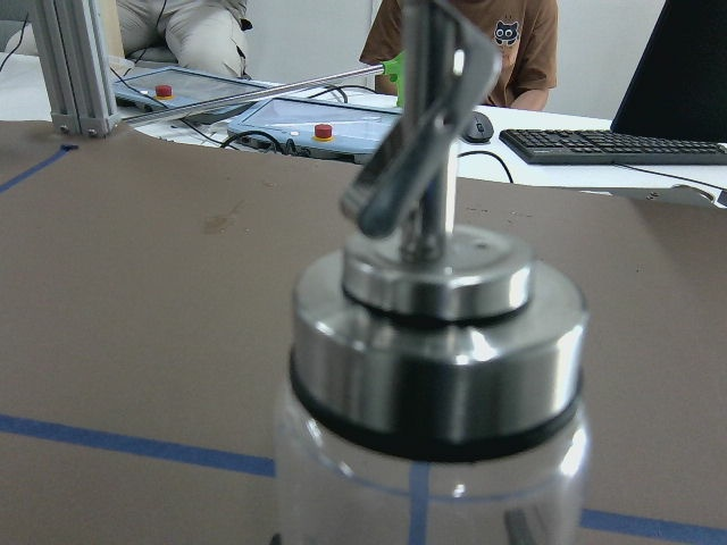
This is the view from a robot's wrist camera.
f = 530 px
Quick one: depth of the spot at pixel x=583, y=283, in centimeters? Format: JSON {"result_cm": 42.6}
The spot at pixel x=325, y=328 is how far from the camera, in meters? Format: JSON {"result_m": 0.201}
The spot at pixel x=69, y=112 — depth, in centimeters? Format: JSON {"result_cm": 57.2}
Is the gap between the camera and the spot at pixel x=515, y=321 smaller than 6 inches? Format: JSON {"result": false}
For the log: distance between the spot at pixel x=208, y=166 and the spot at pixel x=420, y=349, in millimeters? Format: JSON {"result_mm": 441}
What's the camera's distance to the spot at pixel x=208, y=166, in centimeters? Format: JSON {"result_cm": 55.9}
